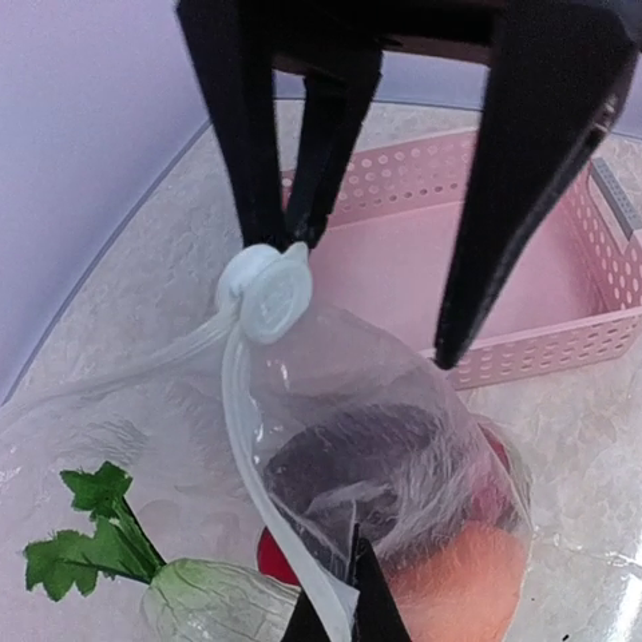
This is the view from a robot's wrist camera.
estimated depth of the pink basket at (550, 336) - 270 mm
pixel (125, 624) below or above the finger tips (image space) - below
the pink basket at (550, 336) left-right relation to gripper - right
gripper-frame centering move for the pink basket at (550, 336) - right by 130 mm / down by 40 mm
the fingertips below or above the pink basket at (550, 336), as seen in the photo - below
